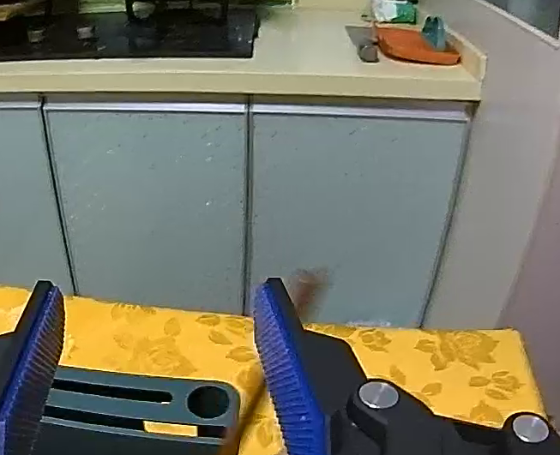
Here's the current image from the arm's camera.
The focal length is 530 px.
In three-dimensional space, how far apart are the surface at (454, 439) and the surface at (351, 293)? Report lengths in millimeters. Around 991 millimeters.
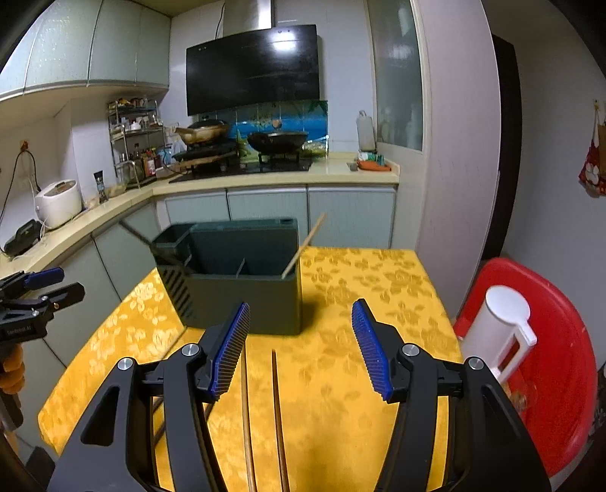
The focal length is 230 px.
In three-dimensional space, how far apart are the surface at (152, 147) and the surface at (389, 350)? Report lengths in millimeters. Around 1770 millimeters.
